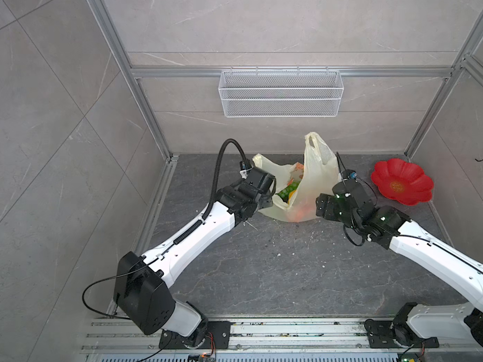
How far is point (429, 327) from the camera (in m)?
0.59
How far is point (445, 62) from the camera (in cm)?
92.5
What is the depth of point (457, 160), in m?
0.97
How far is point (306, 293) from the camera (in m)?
0.83
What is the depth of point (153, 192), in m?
1.15
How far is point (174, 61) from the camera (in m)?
0.92
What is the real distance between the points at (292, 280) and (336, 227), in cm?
26.8
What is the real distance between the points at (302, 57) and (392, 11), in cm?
30.6
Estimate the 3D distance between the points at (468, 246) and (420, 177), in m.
0.32
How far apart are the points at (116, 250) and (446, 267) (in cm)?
97.8
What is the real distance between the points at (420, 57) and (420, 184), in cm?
50.9
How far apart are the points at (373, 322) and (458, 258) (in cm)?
43.1
